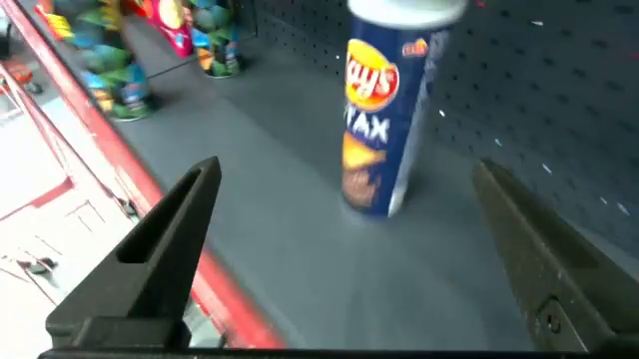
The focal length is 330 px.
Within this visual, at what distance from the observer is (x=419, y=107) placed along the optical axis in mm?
228

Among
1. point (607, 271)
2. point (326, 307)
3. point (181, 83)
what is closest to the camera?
point (607, 271)

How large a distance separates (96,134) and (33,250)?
1168mm

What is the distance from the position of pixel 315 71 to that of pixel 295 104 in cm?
9.4

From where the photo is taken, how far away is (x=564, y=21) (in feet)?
0.894

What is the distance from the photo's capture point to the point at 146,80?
431 millimetres

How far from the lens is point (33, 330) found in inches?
42.29

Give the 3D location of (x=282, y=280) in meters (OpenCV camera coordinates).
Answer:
(-0.033, 0.089, 0.293)

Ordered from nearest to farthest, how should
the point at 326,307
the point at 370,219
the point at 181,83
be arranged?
1. the point at 326,307
2. the point at 370,219
3. the point at 181,83

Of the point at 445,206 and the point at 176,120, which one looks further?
the point at 176,120

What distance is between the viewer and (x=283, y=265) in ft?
0.994

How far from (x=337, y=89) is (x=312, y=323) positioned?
1.123 ft

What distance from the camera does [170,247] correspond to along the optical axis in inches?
3.30

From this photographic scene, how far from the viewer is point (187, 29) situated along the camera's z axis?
54.5cm

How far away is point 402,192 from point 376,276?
82 mm

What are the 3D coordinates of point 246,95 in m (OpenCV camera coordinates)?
(-0.107, -0.126, 0.481)

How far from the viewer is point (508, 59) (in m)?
0.317

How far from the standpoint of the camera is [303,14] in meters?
0.507

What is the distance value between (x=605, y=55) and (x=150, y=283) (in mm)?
351

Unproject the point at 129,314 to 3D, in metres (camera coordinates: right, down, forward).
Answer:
(-0.038, 0.027, 0.066)

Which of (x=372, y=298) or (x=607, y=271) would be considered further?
(x=372, y=298)

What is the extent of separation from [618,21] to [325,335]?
1.084ft

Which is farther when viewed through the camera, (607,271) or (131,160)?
(131,160)
